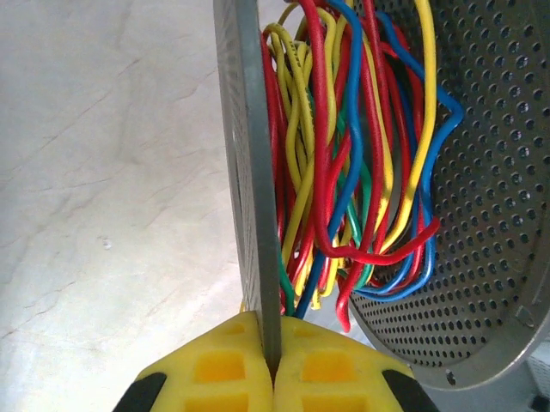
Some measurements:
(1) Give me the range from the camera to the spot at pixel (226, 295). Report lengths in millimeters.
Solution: 330 mm.
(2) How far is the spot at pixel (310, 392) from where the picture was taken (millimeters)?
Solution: 57 mm.
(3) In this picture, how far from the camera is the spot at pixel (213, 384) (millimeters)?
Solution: 60 mm.
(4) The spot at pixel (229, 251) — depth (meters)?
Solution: 0.333 m.
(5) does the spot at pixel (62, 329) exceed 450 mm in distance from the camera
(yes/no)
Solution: No.
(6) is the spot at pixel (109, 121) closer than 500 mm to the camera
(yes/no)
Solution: Yes.
